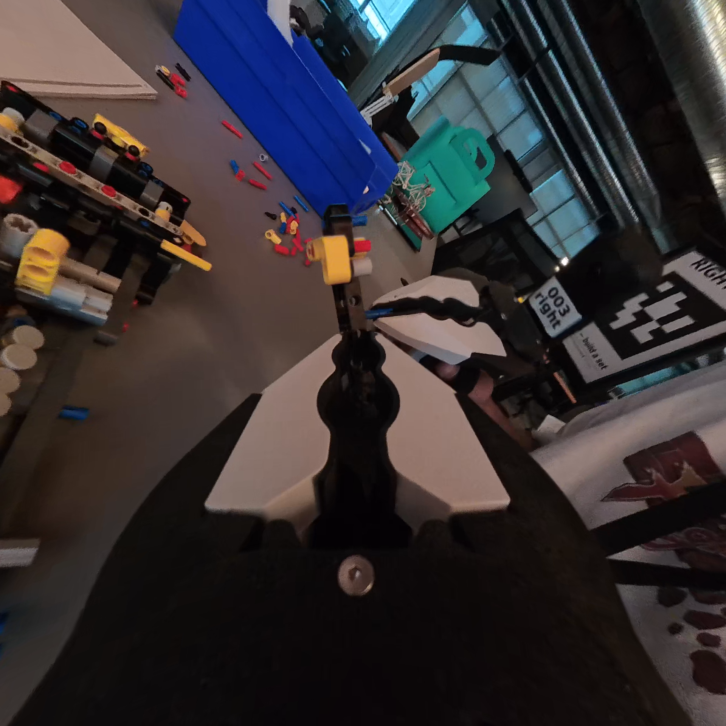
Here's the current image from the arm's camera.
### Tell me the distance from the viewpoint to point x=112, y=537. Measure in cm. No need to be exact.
12 cm

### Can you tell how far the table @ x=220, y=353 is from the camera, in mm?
192 mm

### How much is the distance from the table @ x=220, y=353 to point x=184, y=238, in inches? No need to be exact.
4 in

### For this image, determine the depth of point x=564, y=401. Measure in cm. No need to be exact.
329 cm

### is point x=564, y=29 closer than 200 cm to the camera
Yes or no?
No

